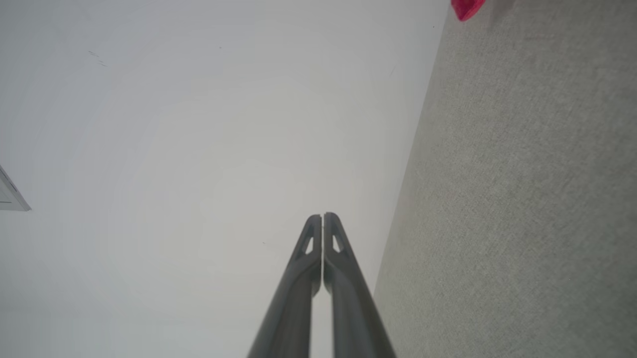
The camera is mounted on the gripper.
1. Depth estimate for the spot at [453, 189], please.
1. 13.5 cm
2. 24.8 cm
2
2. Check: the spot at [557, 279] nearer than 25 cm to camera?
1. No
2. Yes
2
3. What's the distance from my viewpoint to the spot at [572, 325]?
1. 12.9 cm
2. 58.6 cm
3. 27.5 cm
1
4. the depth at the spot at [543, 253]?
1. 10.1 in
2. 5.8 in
2
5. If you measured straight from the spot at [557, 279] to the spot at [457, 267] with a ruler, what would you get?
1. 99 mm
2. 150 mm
1
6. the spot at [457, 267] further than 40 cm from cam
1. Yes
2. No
2
